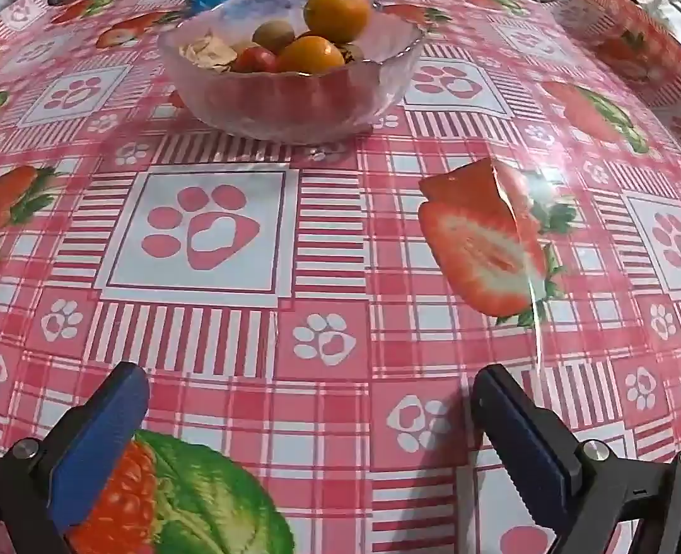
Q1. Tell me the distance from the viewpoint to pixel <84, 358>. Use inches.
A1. Estimated at 4.7 inches.

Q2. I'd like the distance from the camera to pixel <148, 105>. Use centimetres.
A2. Pixel <148, 105> sits about 20.8 centimetres away.

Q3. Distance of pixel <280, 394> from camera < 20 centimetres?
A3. Yes.

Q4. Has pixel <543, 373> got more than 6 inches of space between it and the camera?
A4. No.

